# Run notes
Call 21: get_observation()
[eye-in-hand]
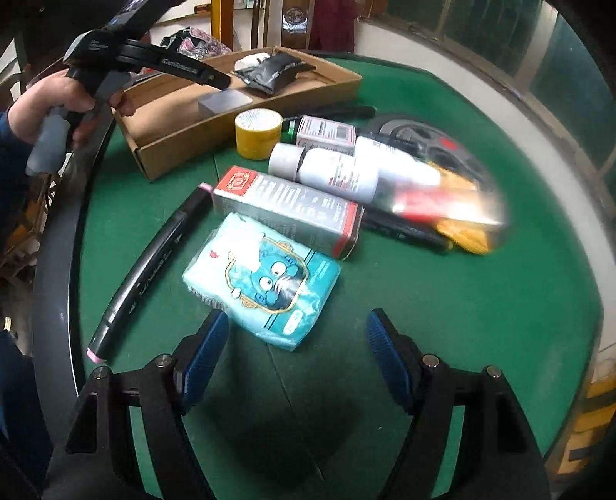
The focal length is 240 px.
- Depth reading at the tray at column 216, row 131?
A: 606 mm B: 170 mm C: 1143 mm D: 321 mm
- B: 170 mm
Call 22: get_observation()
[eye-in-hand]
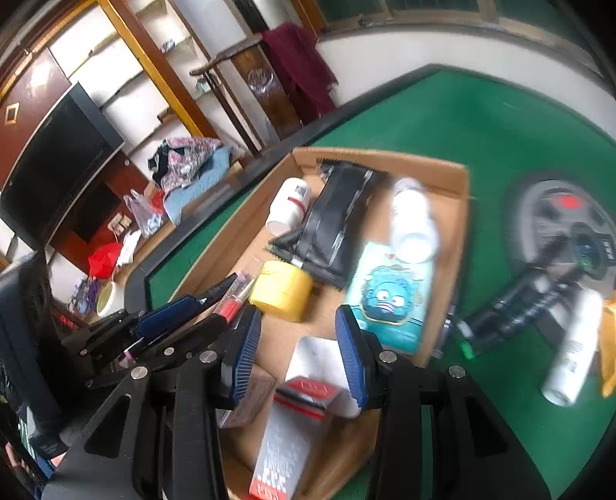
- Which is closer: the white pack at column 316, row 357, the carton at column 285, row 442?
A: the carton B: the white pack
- A: the carton
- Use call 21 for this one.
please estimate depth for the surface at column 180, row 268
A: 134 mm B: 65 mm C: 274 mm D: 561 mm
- A: 134 mm
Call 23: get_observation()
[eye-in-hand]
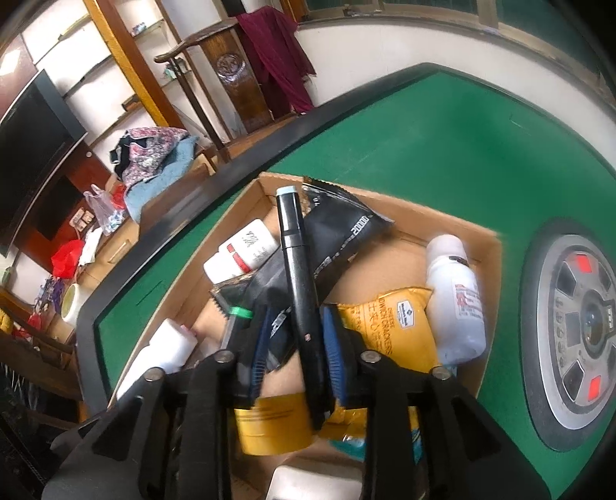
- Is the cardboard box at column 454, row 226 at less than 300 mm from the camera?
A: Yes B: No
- A: Yes
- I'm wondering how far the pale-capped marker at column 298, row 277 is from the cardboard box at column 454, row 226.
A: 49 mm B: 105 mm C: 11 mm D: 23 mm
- B: 105 mm
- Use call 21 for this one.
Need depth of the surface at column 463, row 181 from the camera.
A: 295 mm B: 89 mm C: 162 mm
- C: 162 mm
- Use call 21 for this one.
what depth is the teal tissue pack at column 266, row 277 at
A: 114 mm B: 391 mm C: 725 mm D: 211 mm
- A: 114 mm
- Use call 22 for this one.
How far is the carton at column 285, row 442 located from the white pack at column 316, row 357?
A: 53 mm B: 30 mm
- A: 53 mm
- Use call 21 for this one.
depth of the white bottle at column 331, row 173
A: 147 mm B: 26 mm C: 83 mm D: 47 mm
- A: 147 mm
